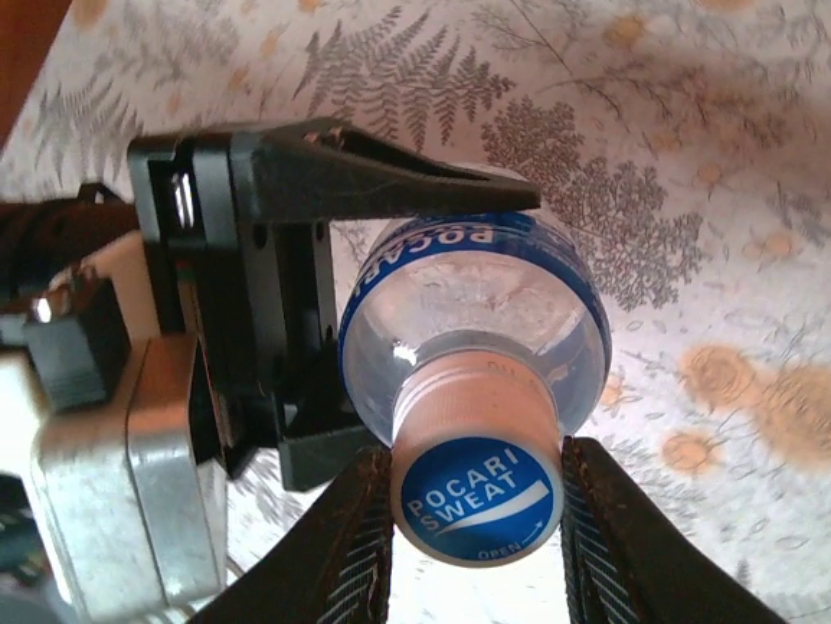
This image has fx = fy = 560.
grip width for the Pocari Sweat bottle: 5.9 centimeters
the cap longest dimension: 3.7 centimeters
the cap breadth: 2.7 centimeters
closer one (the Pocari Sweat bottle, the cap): the cap
